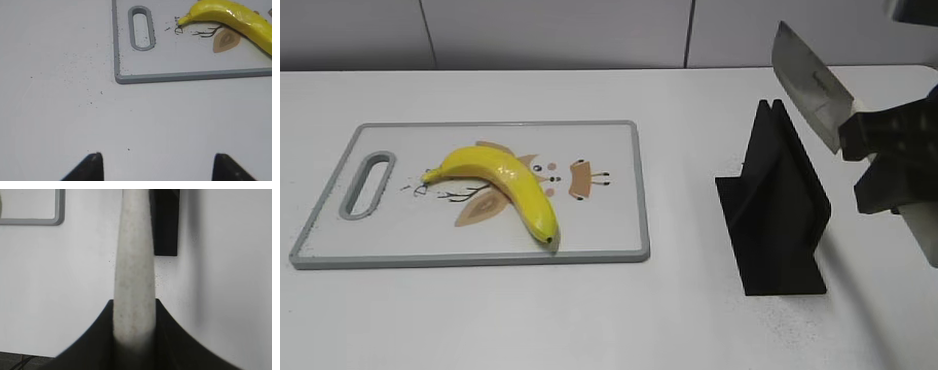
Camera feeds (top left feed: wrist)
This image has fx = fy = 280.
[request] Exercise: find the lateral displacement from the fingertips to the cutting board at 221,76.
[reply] 9.9 cm to the right.
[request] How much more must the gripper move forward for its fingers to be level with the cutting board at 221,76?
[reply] 31.3 cm.
